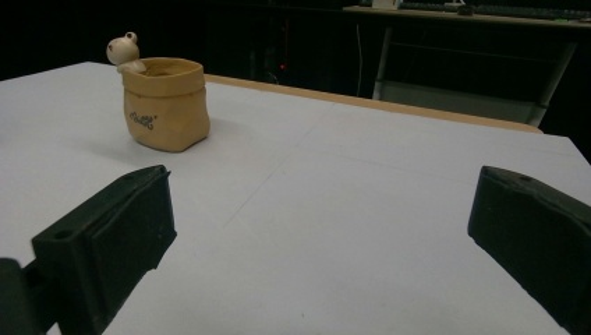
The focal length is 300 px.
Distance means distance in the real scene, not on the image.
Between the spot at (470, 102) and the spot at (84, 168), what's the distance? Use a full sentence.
The straight-line distance between the spot at (470, 102) and the spot at (84, 168) is 172.6 centimeters.

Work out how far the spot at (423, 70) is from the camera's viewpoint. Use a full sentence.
Along the camera's viewing axis, the spot at (423, 70) is 162.6 centimeters out.

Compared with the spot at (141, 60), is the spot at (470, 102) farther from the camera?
Yes

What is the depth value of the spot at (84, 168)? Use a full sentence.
The spot at (84, 168) is at a depth of 27.7 centimeters.

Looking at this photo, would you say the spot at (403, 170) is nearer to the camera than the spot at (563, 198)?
No

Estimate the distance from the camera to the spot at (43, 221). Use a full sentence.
The spot at (43, 221) sits 21.5 centimeters from the camera.

